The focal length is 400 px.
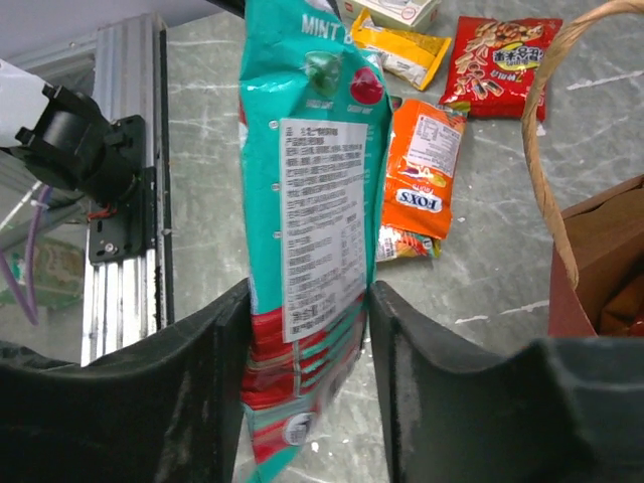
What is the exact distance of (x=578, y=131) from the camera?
0.422 m

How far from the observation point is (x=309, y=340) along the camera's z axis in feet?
0.407

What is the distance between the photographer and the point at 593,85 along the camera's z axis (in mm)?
437

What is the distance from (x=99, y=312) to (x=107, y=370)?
44.9 cm

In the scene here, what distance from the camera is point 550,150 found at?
0.420 meters

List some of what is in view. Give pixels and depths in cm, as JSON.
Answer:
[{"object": "yellow packet", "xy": [403, 45], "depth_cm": 46.5}]

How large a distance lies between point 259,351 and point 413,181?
0.294 meters

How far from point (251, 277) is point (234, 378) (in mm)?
30

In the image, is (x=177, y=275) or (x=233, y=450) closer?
(x=233, y=450)

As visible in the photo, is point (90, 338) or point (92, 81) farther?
point (92, 81)

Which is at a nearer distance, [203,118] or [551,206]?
[551,206]

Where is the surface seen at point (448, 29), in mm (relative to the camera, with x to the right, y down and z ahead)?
(150, -265, 497)

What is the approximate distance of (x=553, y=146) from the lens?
0.421 meters

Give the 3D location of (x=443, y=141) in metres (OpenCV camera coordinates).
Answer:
(0.114, -0.098, 0.397)

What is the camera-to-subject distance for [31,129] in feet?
1.132

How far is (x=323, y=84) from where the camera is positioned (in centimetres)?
10.1

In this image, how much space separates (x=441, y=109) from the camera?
425mm

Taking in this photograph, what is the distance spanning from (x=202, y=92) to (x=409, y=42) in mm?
276
